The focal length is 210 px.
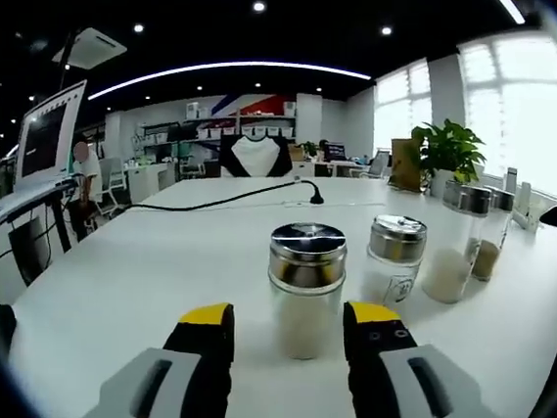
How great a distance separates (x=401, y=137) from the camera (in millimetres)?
2999

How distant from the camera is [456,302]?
0.139 metres

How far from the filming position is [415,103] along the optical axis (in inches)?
97.48

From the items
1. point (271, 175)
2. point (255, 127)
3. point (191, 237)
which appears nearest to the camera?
point (191, 237)

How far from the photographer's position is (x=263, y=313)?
0.163m

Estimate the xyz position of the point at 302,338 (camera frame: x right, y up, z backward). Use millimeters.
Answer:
(14, -82, -111)

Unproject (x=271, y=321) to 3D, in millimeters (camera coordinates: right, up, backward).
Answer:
(-7, -94, -154)

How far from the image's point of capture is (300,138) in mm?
4926

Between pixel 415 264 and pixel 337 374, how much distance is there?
0.093 meters

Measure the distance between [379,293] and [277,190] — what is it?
597mm

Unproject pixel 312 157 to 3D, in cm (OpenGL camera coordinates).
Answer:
(51.4, 79.1, -302.8)

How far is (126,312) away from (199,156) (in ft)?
17.188

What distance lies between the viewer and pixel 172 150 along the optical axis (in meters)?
3.482

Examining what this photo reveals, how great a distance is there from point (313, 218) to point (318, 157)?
9.083 ft

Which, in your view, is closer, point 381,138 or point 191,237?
point 191,237

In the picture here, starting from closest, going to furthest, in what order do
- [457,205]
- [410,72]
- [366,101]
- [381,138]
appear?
[457,205], [410,72], [381,138], [366,101]

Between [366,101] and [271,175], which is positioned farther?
[366,101]

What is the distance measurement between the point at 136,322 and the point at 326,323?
16.2cm

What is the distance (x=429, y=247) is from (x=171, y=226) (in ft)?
1.541

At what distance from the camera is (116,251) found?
246mm

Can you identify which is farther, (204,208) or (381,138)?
(381,138)

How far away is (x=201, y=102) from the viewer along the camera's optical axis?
4687mm

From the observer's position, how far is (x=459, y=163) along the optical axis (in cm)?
59.6
